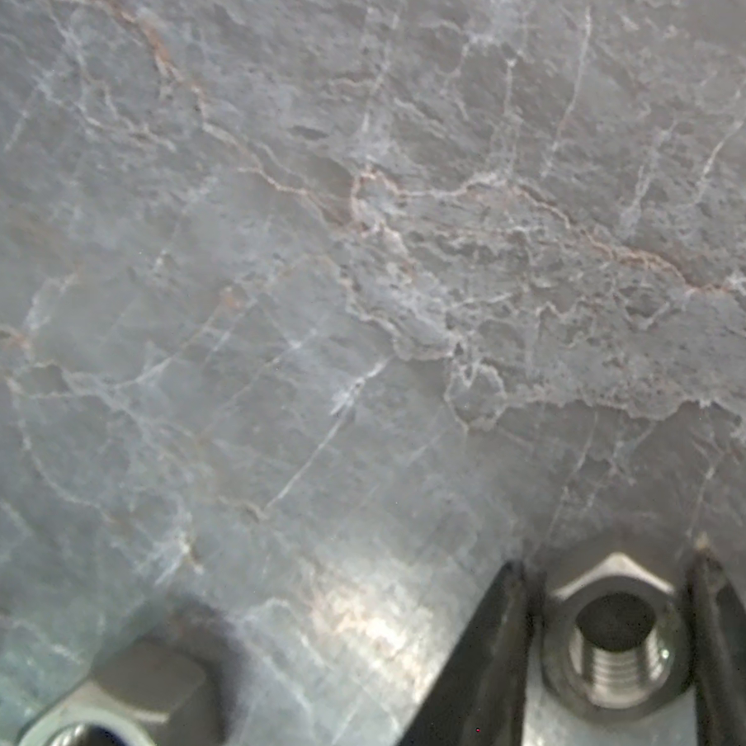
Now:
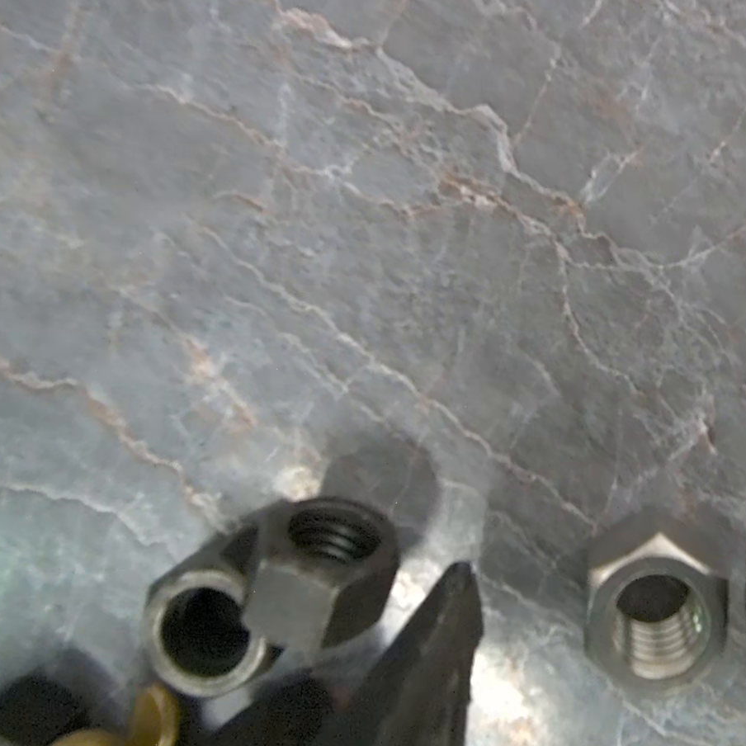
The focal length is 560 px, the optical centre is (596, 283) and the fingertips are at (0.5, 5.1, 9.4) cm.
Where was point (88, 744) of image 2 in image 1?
out of view
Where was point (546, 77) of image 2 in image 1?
out of view
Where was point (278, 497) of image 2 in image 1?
out of view
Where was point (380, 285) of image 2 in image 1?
out of view
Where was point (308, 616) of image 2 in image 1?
out of view
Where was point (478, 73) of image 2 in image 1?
out of view
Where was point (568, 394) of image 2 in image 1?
[40, 531]
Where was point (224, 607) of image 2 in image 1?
out of view
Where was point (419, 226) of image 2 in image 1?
out of view
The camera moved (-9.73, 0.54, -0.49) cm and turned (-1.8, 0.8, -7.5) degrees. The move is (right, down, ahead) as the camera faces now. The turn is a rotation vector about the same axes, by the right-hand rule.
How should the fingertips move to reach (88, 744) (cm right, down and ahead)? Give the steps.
Same point in image 1: out of view, so can't triangulate
Estimated depth ≈ 8.9 cm
Right of the camera ≈ -8.2 cm
Down from the camera ≈ 6.9 cm
Offset = (right, down, depth) − fingertips = (-8.2, 6.9, 8.9) − (0.5, 5.1, 9.4) = (-8.7, 1.8, -0.5) cm
If I closed now, would that point be between the fingertips? no
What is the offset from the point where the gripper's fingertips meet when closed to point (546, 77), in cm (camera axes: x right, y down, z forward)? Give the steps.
Same point in image 1: out of view, so can't triangulate
Estimated depth ≈ 9.9 cm
Right of the camera ≈ -0.9 cm
Down from the camera ≈ -3.4 cm
Offset = (right, down, depth) − fingertips = (-0.9, -3.4, 9.9) − (0.5, 5.1, 9.4) = (-1.4, -8.5, 0.5) cm
If I closed now, would that point be between the fingertips? no
